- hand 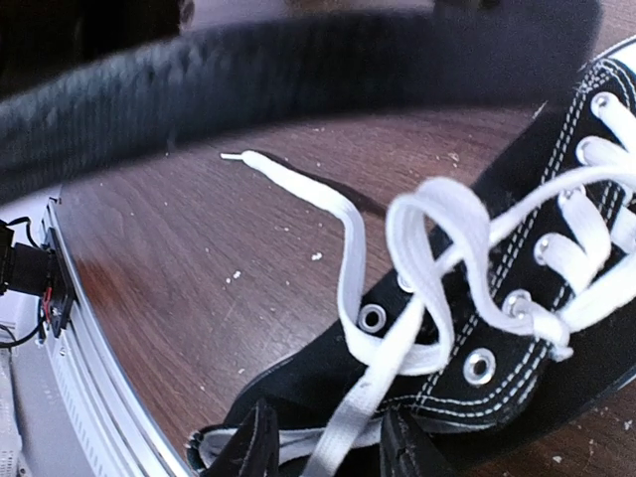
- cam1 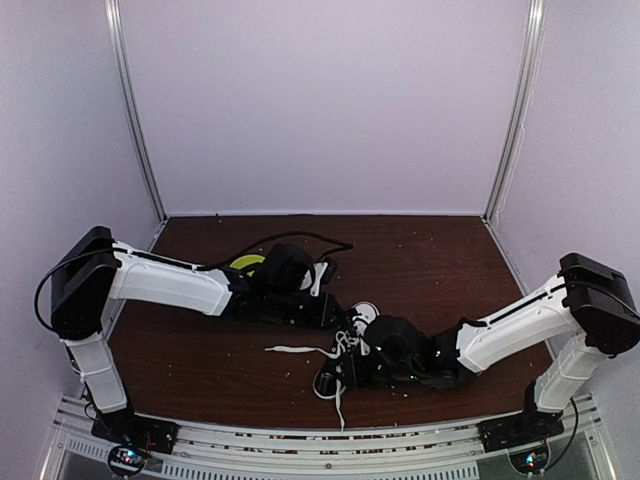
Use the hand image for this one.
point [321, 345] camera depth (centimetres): 11
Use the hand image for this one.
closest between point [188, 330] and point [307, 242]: point [307, 242]
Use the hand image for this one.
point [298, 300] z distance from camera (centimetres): 16
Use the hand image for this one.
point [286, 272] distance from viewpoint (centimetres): 16
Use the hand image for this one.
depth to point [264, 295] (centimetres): 17
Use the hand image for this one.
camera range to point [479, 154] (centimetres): 13
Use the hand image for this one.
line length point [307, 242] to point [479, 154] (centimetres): 9
